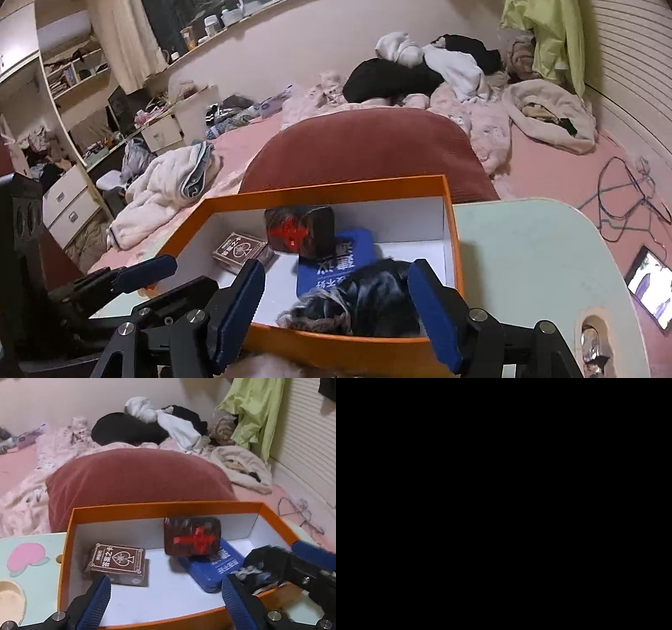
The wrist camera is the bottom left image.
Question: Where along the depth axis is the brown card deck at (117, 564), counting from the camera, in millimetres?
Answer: approximately 188 mm

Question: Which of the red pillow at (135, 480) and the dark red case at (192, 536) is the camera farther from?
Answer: the red pillow

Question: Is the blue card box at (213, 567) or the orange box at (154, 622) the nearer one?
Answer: the orange box

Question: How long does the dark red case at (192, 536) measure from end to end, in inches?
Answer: approximately 2.4 in

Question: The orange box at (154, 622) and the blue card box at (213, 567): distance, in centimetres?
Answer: approximately 11.8 cm

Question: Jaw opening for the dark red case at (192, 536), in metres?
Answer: approximately 0.043 m

